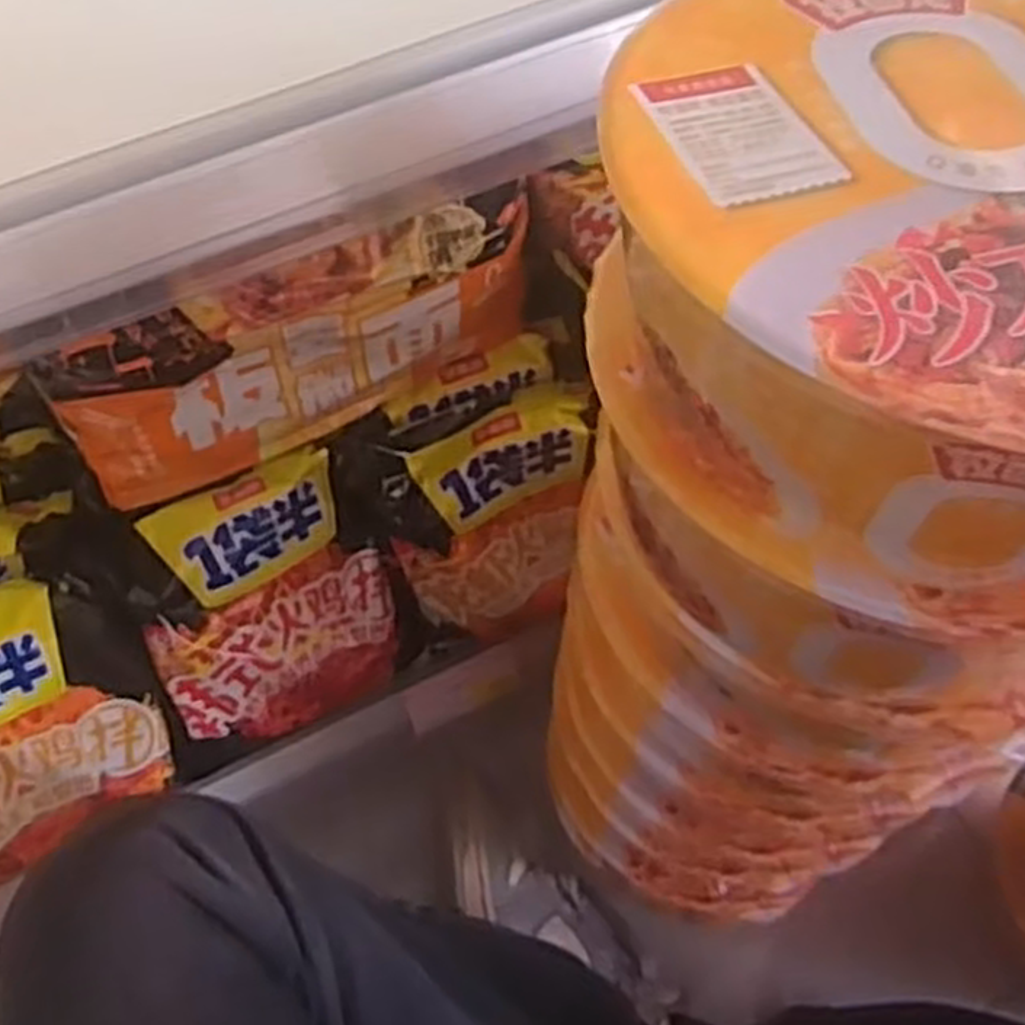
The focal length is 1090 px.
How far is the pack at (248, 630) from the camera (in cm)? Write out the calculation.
Edges: (147, 654), (384, 559)
Physical size: about 13.7 cm
Size in pixels = sqrt((384 - 147)^2 + (654 - 559)^2) = 255 px
Distance from the camera = focal length * physical size / size in pixels = 1090 * 13.7 / 255 = 58.6 cm
